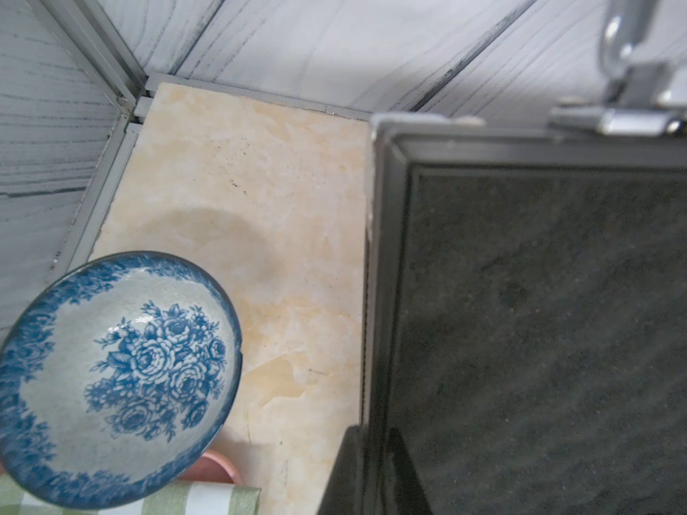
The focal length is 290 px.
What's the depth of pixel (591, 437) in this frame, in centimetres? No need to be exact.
11 cm
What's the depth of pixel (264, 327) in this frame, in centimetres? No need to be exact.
22 cm
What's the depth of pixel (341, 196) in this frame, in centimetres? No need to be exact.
26 cm
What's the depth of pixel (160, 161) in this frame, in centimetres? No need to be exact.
26 cm
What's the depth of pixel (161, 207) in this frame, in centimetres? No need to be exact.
25 cm
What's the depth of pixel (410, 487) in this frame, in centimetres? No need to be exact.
6 cm
